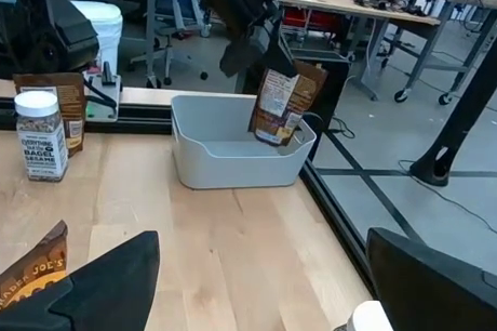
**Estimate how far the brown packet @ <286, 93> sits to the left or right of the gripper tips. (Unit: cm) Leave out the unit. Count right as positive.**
+6.8

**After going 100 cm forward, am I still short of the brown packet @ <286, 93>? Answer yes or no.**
No

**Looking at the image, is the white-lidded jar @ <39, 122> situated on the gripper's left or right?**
left

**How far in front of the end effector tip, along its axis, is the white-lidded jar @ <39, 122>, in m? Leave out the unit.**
0.303

